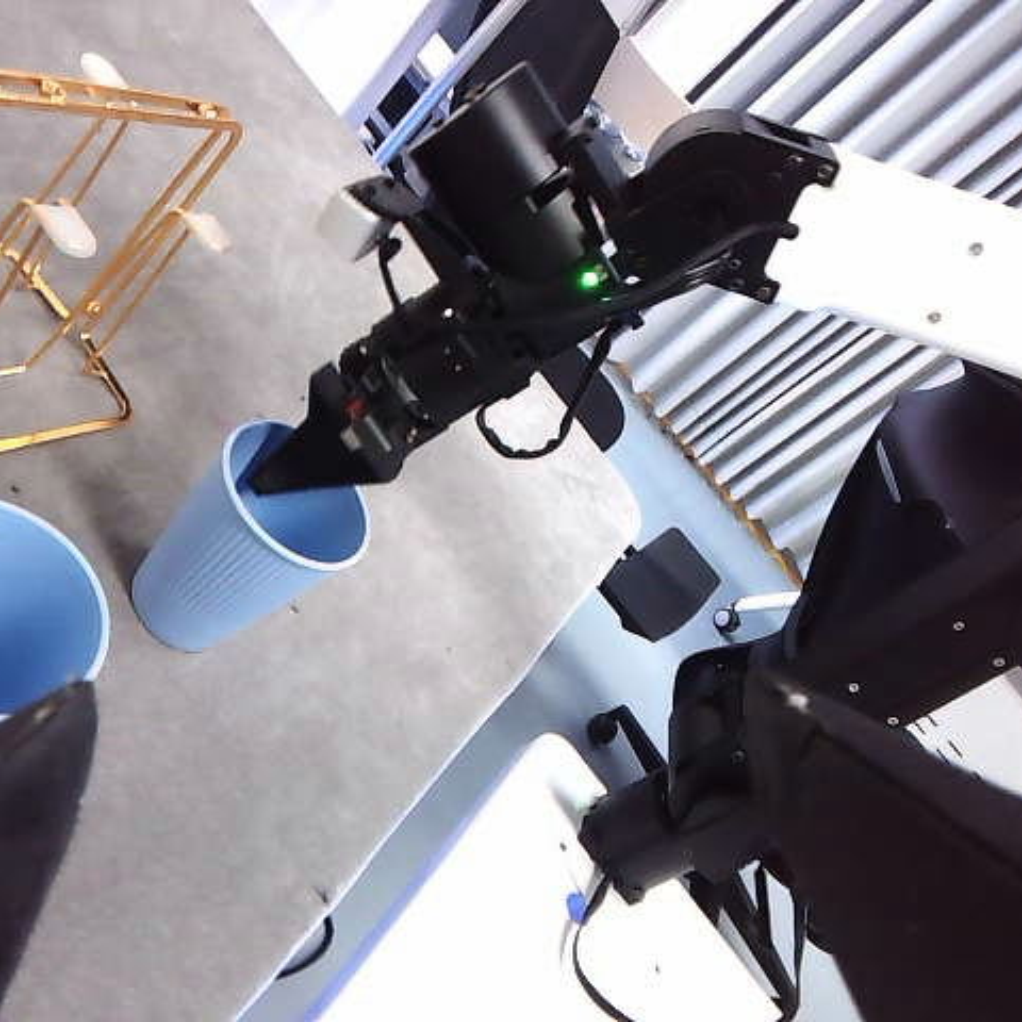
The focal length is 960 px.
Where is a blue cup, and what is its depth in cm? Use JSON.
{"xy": [239, 552], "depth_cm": 41.5}
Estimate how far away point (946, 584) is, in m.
0.49
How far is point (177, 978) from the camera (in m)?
0.39
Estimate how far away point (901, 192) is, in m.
0.34
